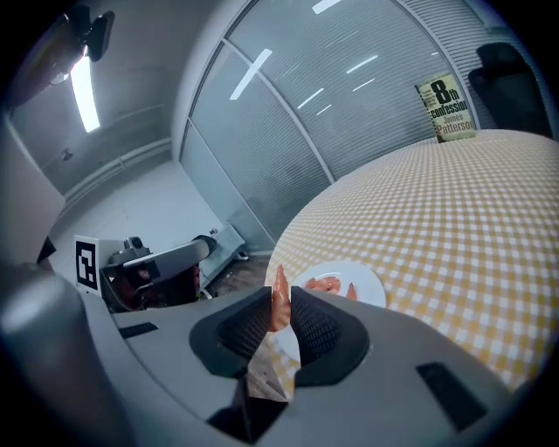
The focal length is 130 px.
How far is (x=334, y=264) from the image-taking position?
202mm

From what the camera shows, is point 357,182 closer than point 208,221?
Yes

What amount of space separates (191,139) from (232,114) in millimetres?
957

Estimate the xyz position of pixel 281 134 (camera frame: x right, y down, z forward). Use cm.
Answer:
(1.7, -68.5, 92.1)

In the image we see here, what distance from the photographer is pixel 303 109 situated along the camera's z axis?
73.1 cm

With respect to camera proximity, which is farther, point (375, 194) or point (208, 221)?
point (208, 221)

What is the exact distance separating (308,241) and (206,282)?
2.239m

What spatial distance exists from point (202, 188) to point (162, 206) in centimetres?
79.4

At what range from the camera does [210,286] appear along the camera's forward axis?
2.186 metres

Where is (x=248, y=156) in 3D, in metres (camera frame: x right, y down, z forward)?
(-0.305, -0.649, 1.205)

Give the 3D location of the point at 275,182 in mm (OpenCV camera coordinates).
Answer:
(-38, -377, 1227)

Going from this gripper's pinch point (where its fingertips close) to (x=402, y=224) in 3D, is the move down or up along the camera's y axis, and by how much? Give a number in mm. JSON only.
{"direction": "up", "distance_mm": 49}

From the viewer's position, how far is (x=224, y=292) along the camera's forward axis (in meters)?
1.797

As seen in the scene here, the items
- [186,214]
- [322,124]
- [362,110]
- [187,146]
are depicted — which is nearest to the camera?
[362,110]

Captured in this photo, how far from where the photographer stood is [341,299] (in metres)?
0.075

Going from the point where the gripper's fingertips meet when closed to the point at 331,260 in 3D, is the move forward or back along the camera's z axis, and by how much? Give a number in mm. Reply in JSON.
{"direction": "forward", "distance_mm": 120}

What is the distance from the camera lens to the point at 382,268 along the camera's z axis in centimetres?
15.0

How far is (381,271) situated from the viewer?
5.77 inches

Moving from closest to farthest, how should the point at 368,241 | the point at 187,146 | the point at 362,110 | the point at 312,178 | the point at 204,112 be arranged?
the point at 368,241
the point at 362,110
the point at 312,178
the point at 204,112
the point at 187,146

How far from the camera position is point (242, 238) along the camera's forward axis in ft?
7.458

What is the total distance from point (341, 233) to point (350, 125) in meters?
0.792

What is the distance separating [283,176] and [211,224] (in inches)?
70.95

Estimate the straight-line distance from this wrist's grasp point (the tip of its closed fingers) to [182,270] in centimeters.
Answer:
9.9

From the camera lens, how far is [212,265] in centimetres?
190.3

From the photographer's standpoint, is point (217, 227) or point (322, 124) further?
point (217, 227)

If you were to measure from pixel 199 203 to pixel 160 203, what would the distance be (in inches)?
28.22

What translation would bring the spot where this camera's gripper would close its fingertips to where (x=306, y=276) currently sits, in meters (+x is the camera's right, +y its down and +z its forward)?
(0.053, 0.041, 0.112)
